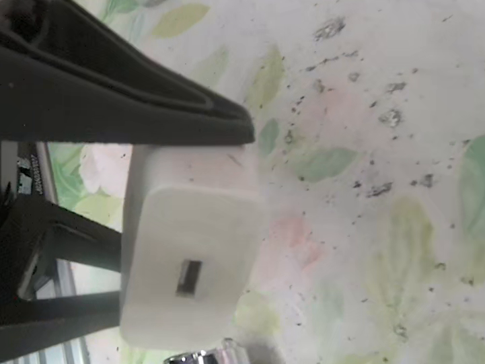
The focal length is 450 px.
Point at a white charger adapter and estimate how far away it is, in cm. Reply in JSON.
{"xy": [196, 209], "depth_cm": 10.5}
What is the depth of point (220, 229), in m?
0.11
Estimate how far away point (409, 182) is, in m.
0.21
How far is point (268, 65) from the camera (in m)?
0.29
